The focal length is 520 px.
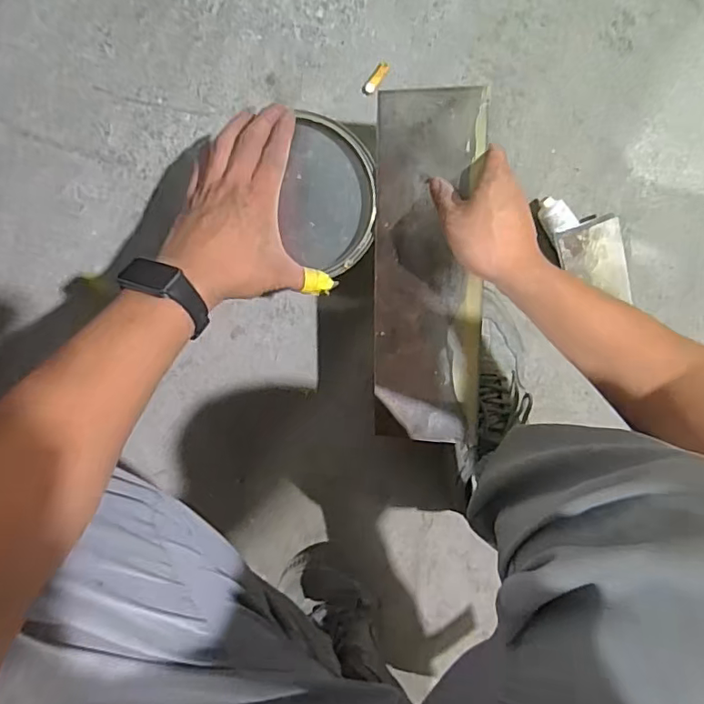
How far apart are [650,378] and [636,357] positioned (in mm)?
16

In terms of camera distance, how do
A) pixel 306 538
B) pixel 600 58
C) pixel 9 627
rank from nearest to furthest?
pixel 9 627 < pixel 600 58 < pixel 306 538

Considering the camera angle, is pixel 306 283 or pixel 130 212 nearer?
pixel 306 283

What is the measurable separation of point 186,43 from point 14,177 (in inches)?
8.77

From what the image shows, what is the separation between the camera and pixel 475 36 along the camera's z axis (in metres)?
0.520

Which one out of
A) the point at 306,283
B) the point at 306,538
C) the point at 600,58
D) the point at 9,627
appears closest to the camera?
the point at 9,627

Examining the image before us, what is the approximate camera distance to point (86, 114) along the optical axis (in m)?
0.551

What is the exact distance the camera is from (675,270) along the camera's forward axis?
1.838 feet

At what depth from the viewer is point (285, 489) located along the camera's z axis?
2.042ft

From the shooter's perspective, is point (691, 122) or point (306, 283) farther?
point (691, 122)

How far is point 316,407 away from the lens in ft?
1.978

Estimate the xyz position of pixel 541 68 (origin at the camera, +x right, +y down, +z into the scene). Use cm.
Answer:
(20.4, -30.6, 52.2)

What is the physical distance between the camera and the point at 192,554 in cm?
38.8

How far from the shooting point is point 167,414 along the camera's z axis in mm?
606

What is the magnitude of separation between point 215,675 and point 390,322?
28.9 cm

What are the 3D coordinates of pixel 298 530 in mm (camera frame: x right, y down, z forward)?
(-57, 204, 631)

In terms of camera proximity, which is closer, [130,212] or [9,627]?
[9,627]

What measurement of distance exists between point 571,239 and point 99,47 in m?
0.526

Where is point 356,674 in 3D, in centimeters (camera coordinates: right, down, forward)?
(0.8, 31.0, 53.0)

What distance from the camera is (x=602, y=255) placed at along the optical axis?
544 millimetres

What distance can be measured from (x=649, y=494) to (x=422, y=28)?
0.509 metres

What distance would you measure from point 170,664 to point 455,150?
426mm

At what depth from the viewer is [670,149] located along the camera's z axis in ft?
1.757
